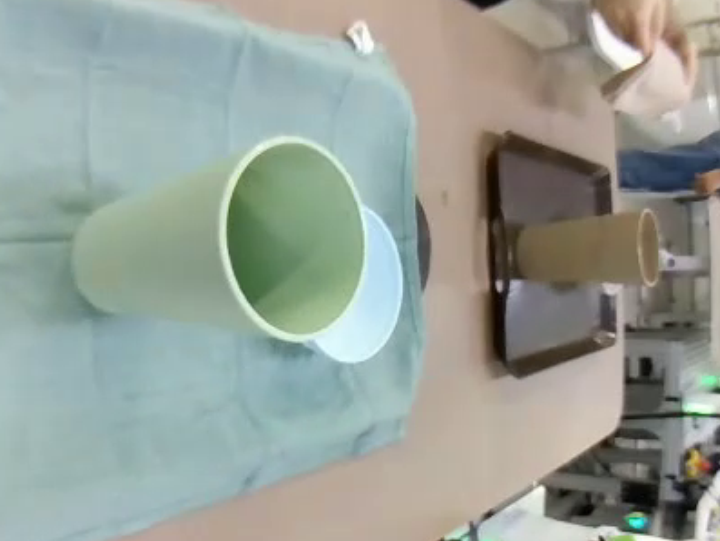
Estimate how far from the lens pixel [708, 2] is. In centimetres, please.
The depth is 361.4 cm.
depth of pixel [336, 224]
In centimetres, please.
Close to 31.7 cm.
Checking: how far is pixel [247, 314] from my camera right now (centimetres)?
Approximately 25.6 cm.
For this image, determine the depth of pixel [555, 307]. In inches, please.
About 34.3 in.
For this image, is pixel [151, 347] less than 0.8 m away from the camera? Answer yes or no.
yes
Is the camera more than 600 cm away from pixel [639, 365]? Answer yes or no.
no
